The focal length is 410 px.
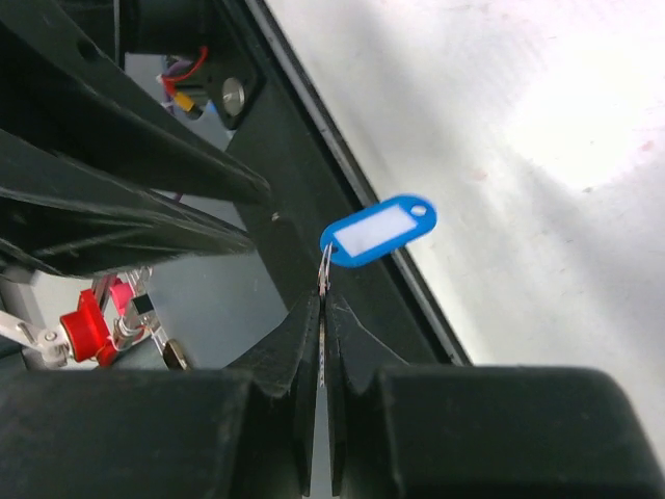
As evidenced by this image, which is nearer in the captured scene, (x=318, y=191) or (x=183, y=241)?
(x=183, y=241)

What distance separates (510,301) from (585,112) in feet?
0.330

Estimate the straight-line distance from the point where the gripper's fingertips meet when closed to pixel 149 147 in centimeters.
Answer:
8.9

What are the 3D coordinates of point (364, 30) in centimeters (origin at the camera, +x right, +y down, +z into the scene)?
(2.0, -13.0, 24.2)

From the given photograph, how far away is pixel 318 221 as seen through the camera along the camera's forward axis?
1.038ft

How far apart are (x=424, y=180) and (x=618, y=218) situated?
0.326 feet

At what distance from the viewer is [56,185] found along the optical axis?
12.5cm

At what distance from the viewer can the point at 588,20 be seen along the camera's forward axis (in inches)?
6.46

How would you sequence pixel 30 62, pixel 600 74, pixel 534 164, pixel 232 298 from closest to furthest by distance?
pixel 30 62, pixel 600 74, pixel 534 164, pixel 232 298

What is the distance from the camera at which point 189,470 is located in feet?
0.095

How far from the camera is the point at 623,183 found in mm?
170

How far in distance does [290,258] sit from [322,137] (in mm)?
113

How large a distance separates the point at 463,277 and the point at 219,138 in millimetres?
269

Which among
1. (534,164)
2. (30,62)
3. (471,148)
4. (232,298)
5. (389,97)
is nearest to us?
(30,62)

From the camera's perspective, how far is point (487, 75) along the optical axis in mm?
198

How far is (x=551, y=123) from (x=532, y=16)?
1.85 inches

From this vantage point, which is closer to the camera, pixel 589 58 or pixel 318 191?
pixel 589 58

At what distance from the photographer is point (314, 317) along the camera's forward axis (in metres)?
0.113

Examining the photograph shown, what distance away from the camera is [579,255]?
19.0 cm

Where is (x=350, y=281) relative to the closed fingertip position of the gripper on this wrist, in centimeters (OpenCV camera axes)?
(1.8, 0.6, 15.9)

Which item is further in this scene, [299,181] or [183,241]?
[299,181]

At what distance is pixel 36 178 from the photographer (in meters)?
0.122

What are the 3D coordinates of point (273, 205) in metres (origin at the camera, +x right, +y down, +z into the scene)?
(-0.049, -0.037, 0.353)

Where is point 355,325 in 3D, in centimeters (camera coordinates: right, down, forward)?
(0.7, 2.0, 10.6)

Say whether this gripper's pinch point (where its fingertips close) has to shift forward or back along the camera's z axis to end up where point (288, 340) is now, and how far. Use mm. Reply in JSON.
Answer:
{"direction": "back", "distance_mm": 54}

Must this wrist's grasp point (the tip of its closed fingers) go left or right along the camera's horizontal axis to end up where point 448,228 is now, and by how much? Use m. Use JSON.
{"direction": "right", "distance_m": 0.071}

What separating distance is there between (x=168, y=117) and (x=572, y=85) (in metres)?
0.168
